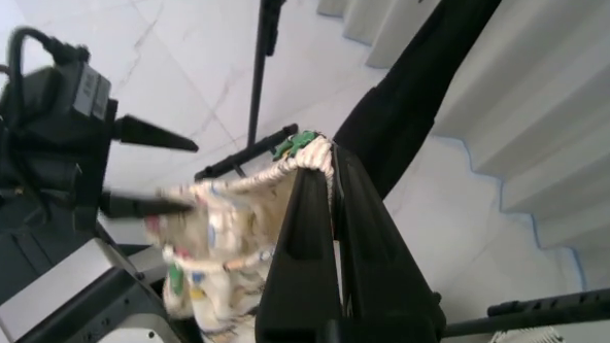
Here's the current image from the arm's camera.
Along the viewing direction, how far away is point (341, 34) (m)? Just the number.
1.473
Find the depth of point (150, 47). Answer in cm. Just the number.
121.8
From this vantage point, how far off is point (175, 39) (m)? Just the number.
1.266
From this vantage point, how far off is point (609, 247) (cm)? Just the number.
105.4
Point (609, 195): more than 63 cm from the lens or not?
yes
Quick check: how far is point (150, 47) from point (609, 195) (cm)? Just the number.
156.9
